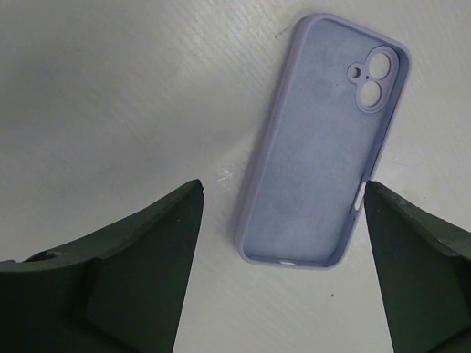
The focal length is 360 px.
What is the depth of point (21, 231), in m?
0.173
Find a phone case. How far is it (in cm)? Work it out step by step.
Position in the image: (324, 138)
Endpoints: (285, 264), (359, 26)
Size in the image = sqrt((359 - 285)^2 + (264 - 26)^2) = 249 px
Actual size ≈ 15.3 cm
Depth = focal length * actual size / size in the image = 360 * 15.3 / 249 = 22.1 cm
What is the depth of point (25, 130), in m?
0.162
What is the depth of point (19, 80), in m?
0.156
